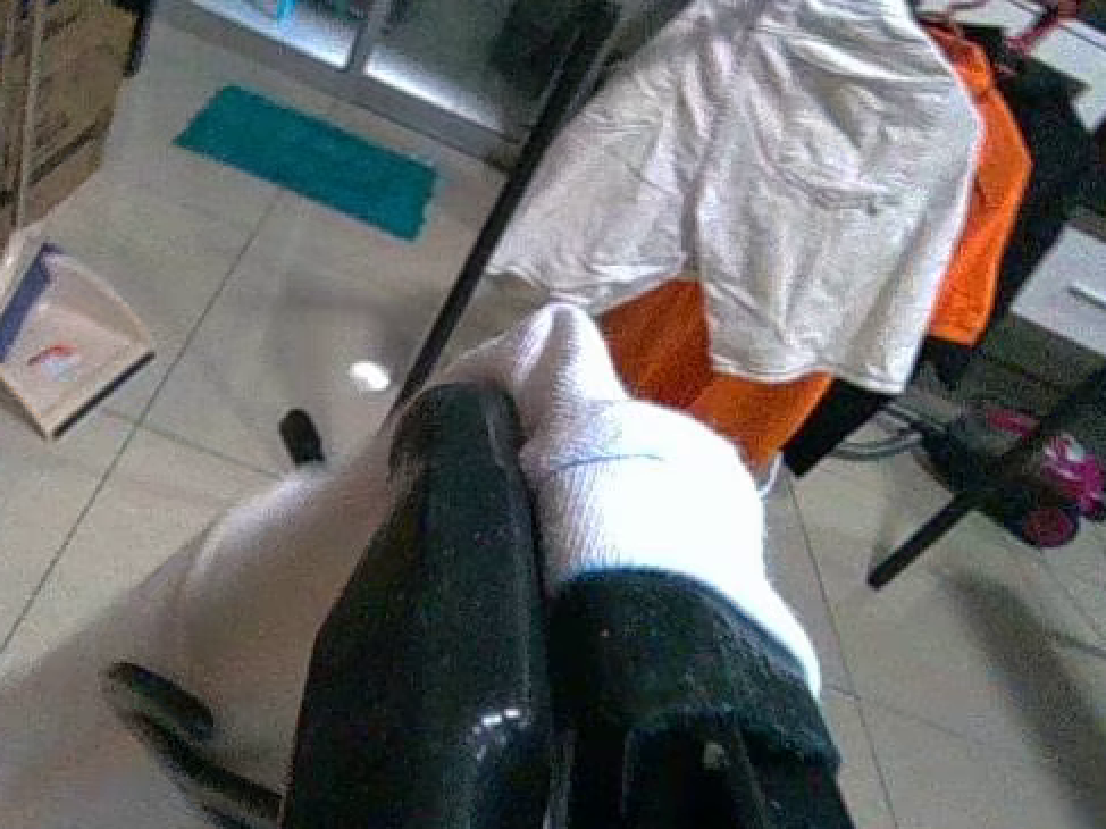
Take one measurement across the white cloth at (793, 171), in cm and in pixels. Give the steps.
Actual span ≈ 41.6 cm
Edges: (604, 88), (955, 243)
Span in pixels = sqrt((955 - 604)^2 + (243 - 88)^2) = 384 px
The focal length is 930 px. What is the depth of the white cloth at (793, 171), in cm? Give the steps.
Distance from the camera = focal length * actual span / span in pixels = 930 * 41.6 / 384 = 100.8 cm
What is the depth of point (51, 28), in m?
1.24
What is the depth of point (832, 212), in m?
1.03
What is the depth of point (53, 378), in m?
1.21
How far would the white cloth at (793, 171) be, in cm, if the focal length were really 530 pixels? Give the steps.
Distance from the camera = focal length * actual span / span in pixels = 530 * 41.6 / 384 = 57.4 cm
